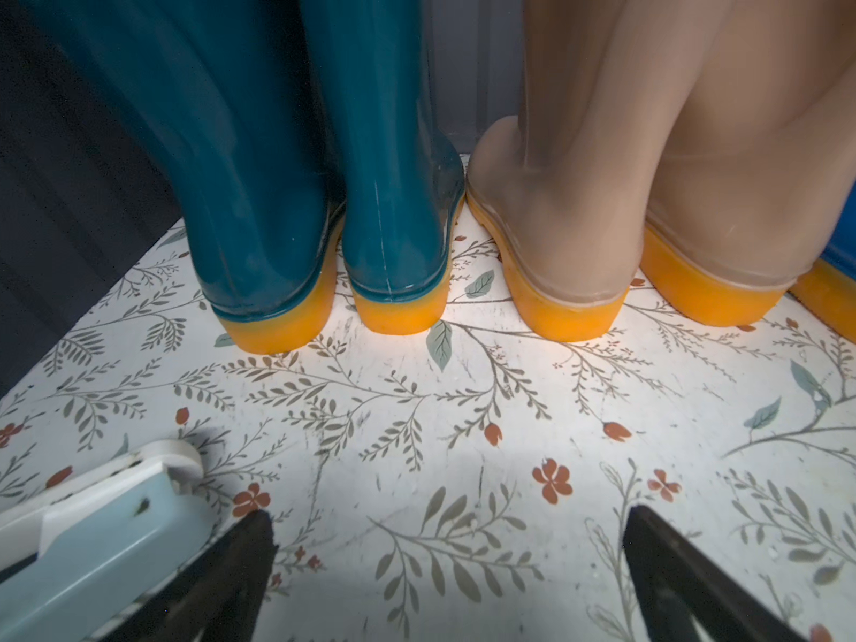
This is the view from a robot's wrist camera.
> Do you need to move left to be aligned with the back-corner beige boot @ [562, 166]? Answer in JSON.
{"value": false}
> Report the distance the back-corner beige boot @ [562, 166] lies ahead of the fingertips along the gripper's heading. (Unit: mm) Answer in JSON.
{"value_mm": 106}
